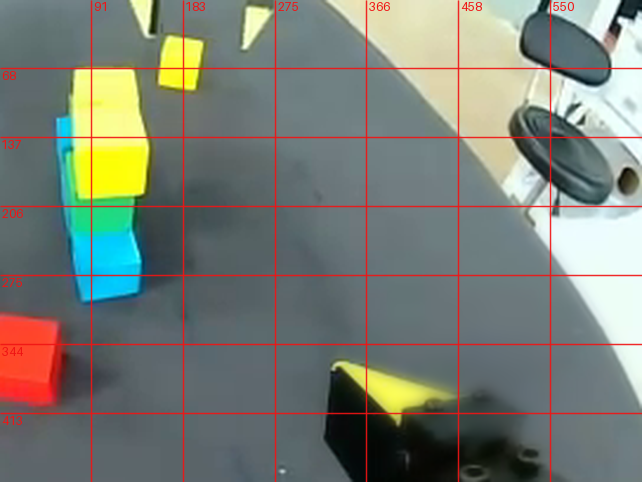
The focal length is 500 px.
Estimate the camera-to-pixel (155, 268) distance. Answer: 10.2 inches.
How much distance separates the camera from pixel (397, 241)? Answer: 13.1 inches.
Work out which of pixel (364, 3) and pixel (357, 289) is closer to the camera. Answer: Pixel (357, 289).
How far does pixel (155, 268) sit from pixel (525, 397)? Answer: 9.4 inches.
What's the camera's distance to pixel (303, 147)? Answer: 14.5 inches.
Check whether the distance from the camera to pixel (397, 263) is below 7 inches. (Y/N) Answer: N.
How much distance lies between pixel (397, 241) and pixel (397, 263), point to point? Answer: 0.7 inches.
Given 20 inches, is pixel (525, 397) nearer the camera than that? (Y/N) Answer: Y.
